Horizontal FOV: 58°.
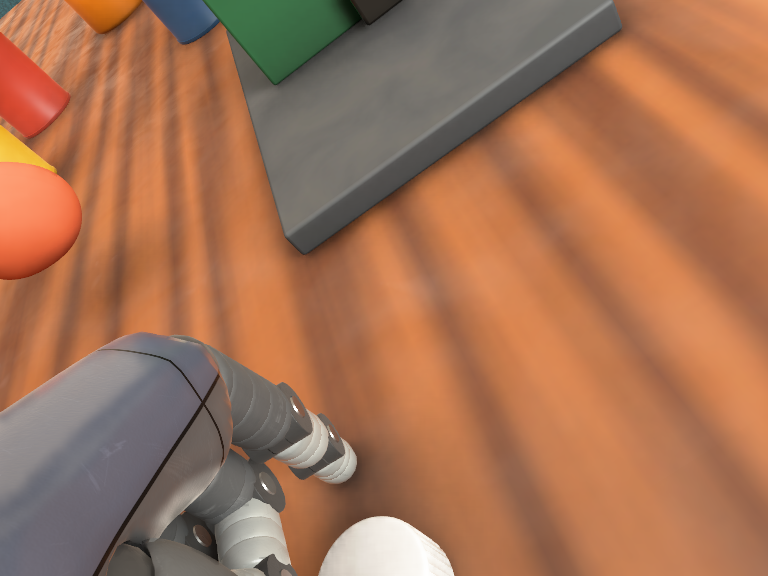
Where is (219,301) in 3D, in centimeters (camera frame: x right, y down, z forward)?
(-7.5, 0.6, 31.5)

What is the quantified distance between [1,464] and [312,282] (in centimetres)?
20.1

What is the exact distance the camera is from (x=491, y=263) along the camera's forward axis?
0.238 metres

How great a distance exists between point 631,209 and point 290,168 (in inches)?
6.35

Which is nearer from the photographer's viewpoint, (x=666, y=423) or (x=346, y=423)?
(x=666, y=423)

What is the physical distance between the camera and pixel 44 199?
335mm

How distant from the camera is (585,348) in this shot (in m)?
0.199

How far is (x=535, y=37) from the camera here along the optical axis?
27.5 centimetres

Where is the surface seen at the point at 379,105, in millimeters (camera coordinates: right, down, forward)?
(-2, -82, 310)

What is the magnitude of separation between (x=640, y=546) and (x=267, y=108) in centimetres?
29.0

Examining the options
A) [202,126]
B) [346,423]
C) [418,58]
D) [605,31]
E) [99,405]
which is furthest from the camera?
[202,126]

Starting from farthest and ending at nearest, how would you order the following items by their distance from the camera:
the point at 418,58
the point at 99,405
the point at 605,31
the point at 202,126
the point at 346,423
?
the point at 202,126, the point at 418,58, the point at 605,31, the point at 346,423, the point at 99,405

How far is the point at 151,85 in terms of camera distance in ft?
1.798

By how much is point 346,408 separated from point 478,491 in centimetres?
6.1

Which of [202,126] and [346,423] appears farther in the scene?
[202,126]

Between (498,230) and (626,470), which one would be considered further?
(498,230)

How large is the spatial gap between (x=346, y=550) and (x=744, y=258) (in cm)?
13.3

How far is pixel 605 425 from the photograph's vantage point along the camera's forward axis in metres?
0.182

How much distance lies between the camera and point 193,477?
0.115 meters

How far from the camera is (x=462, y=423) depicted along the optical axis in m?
0.206

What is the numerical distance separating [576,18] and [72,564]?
0.257m

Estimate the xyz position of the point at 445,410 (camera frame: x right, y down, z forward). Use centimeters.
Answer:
(1.9, 3.8, 21.2)

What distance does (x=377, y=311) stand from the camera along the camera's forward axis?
0.835 ft
